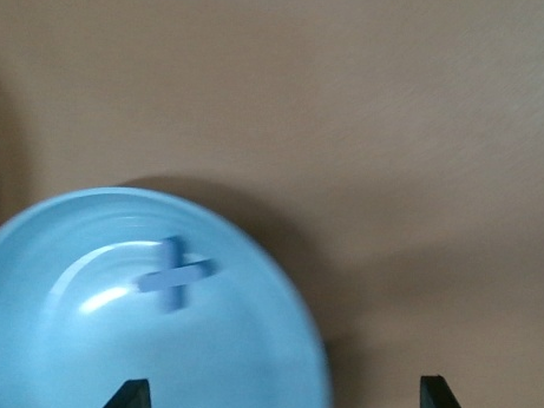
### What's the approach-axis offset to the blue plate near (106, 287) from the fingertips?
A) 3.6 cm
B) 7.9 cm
B

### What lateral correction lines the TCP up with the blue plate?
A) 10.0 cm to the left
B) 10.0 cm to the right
A

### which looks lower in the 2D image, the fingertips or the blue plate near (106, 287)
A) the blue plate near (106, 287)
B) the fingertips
B

